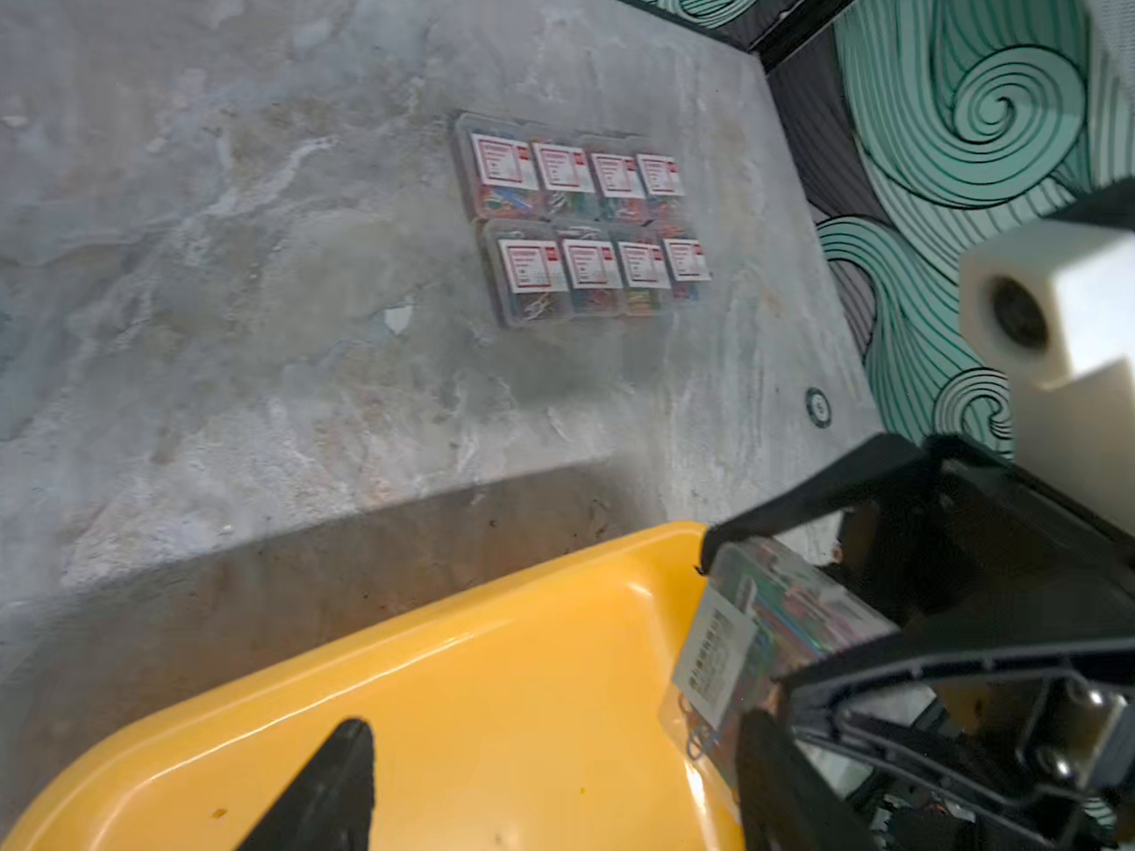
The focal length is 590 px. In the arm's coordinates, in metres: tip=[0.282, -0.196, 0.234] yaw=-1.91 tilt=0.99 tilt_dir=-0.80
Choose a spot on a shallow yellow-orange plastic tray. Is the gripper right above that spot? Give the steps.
Shallow yellow-orange plastic tray: pixel (545, 806)
Spot straight below the gripper: (317, 689)
Gap right in the image ≈ 0.140 m
Gap up in the image ≈ -0.061 m
Image right, in the arm's axes = (cos(yaw), sin(yaw)) = (cos(-1.91), sin(-1.91)) = (-0.333, -0.943)
Image up, in the arm's axes = (-sin(yaw), cos(yaw)) = (0.943, -0.333)
Move = gap right * image right + gap up * image up = 0.140 * (-0.333, -0.943) + (-0.061) * (0.943, -0.333) = (-0.104, -0.112) m
Target = tip + move = (0.282, -0.196) + (-0.104, -0.112) = (0.178, -0.308) m
Length of the move = sqrt((-0.104)^2 + (-0.112)^2) = 0.153 m
Lined up (within 0.02 m)? 0.153 >= 0.02, so no
